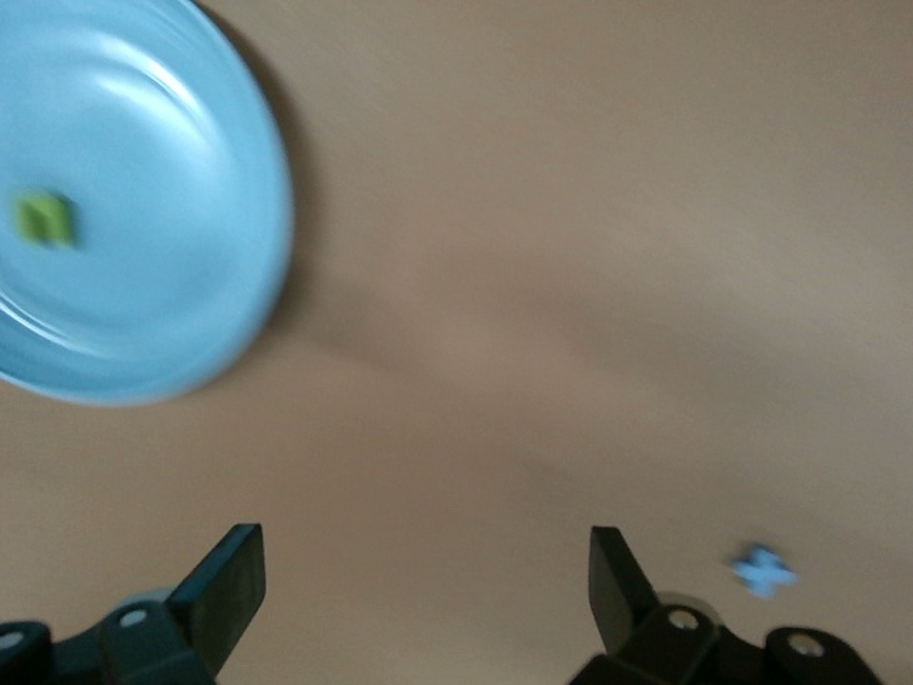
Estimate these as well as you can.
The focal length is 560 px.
* **the blue plate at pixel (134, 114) offset from gripper (L/R):** left: 5.4 inches
* **Up/down (gripper camera) from the gripper axis to the blue plate:** up
* **end effector to the blue plate axial:** 3.9 inches
